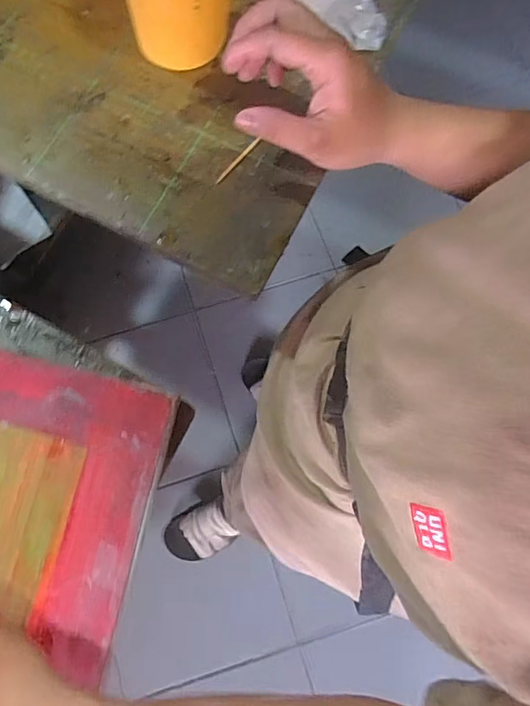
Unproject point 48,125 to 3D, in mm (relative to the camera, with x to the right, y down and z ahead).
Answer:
(-177, -185, 335)

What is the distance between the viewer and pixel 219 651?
1.168 m

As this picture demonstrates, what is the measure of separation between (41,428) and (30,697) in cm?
12.8

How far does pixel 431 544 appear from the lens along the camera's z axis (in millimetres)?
231

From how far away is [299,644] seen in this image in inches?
47.49

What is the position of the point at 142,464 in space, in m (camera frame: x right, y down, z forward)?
(-0.076, 0.062, 0.282)

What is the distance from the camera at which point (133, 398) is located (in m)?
0.288

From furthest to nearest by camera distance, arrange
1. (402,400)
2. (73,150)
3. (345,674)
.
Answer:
(345,674) > (73,150) > (402,400)

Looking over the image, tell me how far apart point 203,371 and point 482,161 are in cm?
98.1

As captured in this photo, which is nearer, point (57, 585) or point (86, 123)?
point (57, 585)

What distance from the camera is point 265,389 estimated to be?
434 millimetres

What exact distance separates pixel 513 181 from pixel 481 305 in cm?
7.8

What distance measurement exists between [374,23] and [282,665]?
1263mm

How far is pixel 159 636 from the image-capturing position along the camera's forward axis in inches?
44.40

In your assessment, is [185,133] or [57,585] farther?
[185,133]

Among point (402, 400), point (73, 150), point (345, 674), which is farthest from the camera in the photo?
point (345, 674)

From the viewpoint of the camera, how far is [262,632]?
119.9 centimetres

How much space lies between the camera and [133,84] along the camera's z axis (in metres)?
0.349

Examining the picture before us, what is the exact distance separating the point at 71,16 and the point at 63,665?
18.47 inches

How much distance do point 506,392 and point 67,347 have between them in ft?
0.843

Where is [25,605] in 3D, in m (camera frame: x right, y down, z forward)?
(-0.136, 0.136, 0.264)

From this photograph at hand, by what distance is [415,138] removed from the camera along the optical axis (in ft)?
0.989

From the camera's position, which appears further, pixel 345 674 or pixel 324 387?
pixel 345 674
